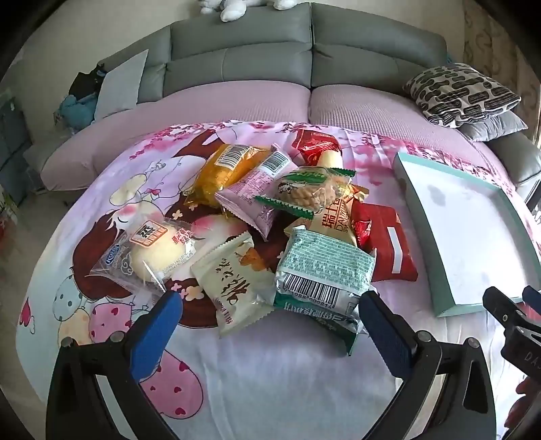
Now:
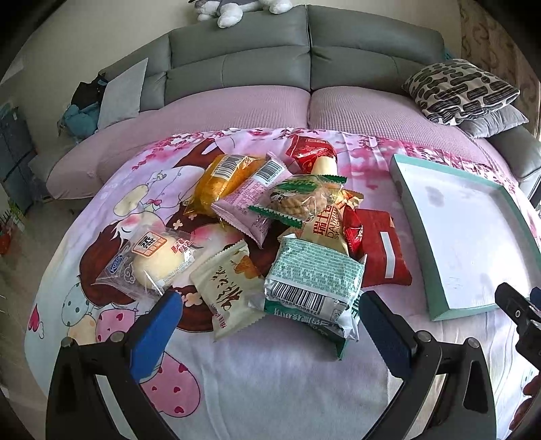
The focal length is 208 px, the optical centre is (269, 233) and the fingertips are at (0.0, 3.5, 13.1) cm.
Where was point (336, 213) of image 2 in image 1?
[344, 206]
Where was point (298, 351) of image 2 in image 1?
[306, 347]
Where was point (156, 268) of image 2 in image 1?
[156, 259]
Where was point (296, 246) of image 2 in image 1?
[307, 238]
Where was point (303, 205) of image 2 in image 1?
[314, 196]
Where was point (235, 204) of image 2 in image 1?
[240, 194]
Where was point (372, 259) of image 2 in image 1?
[380, 254]
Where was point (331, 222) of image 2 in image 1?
[340, 215]
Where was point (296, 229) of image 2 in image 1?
[306, 221]
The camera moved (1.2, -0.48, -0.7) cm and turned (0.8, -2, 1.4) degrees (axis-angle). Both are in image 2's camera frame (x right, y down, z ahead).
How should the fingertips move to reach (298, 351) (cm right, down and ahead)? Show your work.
Match in image 1: (306, 347)
Lens distortion: significant, but it mostly cancels in the depth
With the camera's turn undone = (306, 347) rotated by (-0.8, 2, -1.4) degrees = (317, 351)
Disparity in x = 317 - 298 = 19 px
Pixels from centre = 317 - 269 = 48 px
Depth = (focal length × move right - pixels from centre × move ahead) / disparity = (208 × 1.2 - 48 × (-0.7)) / 19 = (249.6 - (-33.6)) / 19 = 283.2 / 19 = 14.9 cm
Right of the camera ≈ 2.3 cm
Down from the camera ≈ 9.6 cm
Offset = (right, down, depth) - fingertips = (2.3, 9.6, 14.9) - (0.0, 3.5, 13.1) = (2.3, 6.1, 1.8) cm
Between the fingers? no
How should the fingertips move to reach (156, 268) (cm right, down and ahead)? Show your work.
Match in image 1: (156, 259)
Lens distortion: too large to triangulate
Depth ≈ 15.8 cm
Right of the camera ≈ -9.7 cm
Down from the camera ≈ 3.1 cm
Offset = (right, down, depth) - fingertips = (-9.7, 3.1, 15.8) - (0.0, 3.5, 13.1) = (-9.7, -0.4, 2.7) cm
Between the fingers? no
